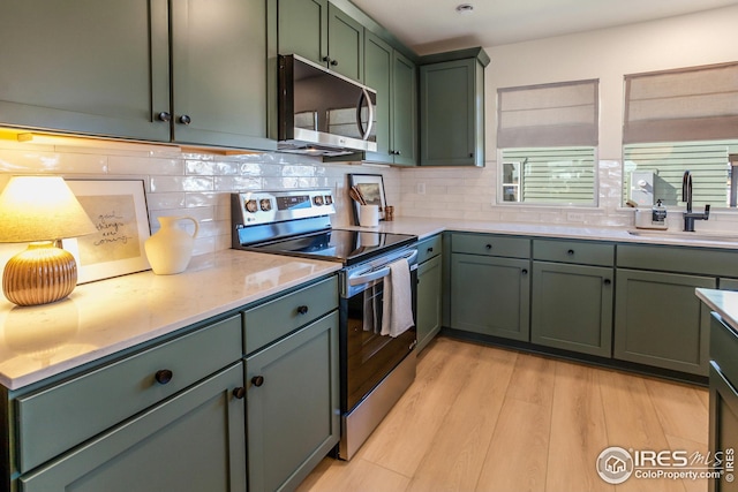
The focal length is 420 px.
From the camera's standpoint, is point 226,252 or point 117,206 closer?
point 117,206

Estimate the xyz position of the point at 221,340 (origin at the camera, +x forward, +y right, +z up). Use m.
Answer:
(1.19, -0.42, -0.27)

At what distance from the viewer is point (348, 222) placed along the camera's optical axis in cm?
304

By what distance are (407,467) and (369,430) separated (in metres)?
0.27

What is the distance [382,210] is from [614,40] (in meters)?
2.08

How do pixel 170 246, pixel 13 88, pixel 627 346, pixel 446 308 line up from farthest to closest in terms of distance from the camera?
pixel 446 308, pixel 627 346, pixel 170 246, pixel 13 88

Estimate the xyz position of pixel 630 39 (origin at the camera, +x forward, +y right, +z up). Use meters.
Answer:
(2.96, 1.86, 1.47)

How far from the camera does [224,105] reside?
63.4 inches

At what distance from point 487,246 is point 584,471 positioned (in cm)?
154

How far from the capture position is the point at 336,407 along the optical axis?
176 centimetres

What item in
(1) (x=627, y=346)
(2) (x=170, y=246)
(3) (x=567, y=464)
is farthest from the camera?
(1) (x=627, y=346)

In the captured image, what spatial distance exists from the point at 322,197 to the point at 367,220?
44cm

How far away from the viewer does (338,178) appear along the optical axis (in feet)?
9.61

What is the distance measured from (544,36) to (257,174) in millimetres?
2483

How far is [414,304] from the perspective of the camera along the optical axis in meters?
2.56

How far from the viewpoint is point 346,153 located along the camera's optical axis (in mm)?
2670

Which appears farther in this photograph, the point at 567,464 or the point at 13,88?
the point at 567,464

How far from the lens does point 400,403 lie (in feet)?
7.50

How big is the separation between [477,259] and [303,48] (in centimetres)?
183

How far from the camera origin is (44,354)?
0.84 metres

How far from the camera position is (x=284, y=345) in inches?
56.5

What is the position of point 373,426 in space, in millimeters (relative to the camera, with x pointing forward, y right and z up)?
(2033, 20, -887)

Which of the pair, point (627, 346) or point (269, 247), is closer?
point (269, 247)
